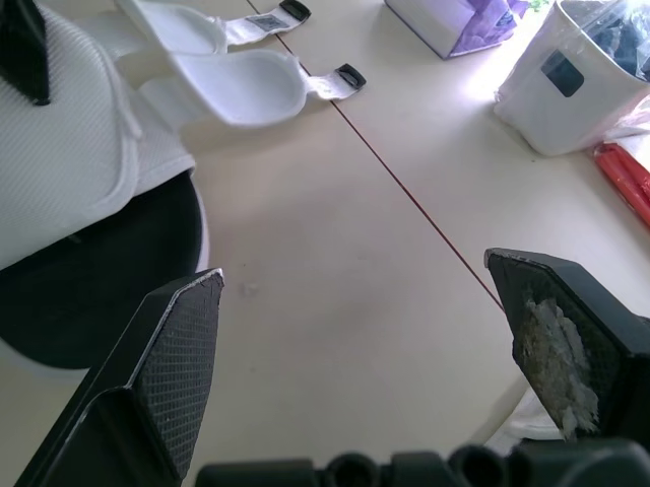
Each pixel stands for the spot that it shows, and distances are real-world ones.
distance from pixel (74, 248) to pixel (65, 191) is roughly 2.3 centimetres
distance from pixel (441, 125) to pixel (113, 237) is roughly 26.6 centimetres
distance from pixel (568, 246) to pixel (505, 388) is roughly 14.5 centimetres
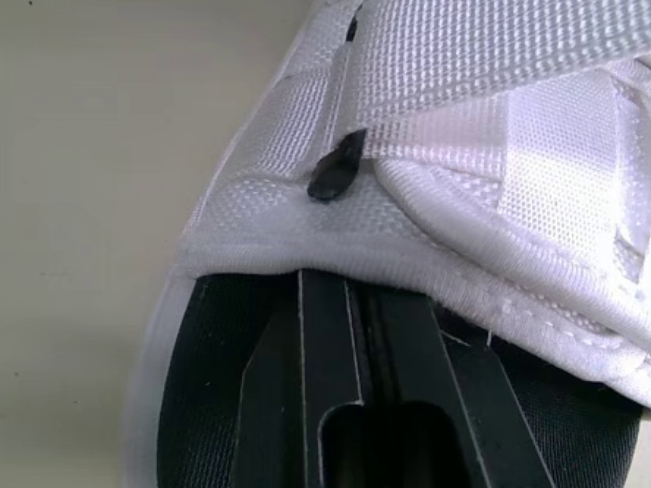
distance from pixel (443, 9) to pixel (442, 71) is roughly 0.9 centimetres
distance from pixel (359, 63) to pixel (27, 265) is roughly 7.2 centimetres
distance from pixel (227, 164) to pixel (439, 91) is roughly 4.0 centimetres
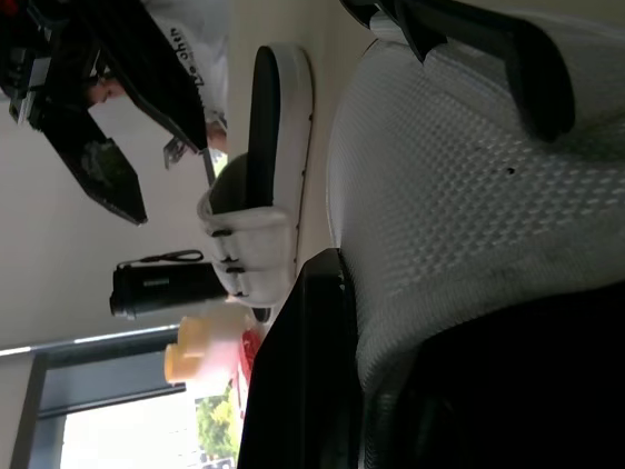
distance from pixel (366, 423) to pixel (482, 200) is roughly 3.5 centimetres
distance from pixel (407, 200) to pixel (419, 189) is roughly 0.3 centimetres
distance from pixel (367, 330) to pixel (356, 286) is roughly 1.0 centimetres
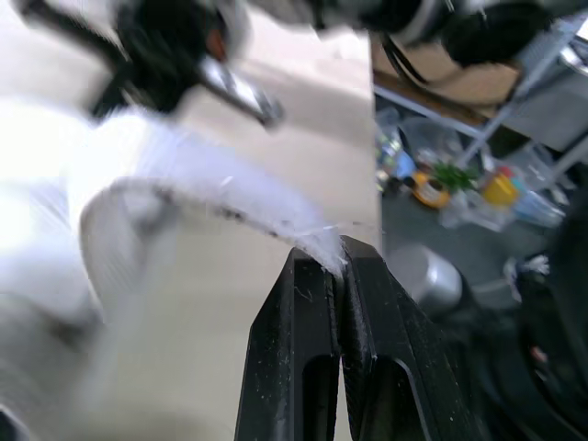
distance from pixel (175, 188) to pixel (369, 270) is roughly 4.1 centimetres
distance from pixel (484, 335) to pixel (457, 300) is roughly 8.5 centimetres
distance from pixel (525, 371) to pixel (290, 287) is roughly 27.1 centimetres
